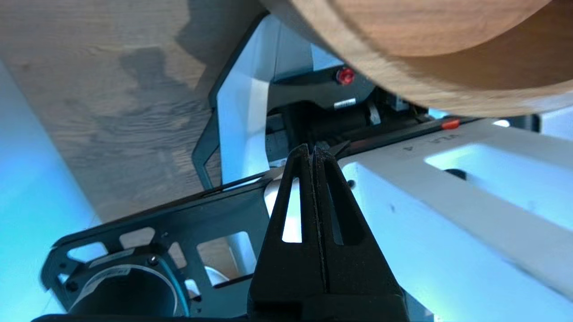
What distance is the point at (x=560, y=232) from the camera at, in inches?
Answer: 6.1 inches.
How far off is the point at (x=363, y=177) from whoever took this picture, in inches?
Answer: 10.9 inches.
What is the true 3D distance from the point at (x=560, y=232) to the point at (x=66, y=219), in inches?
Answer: 35.7 inches.
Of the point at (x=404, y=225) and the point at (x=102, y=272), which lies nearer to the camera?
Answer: The point at (x=404, y=225).
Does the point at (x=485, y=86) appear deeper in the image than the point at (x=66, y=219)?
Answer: No.
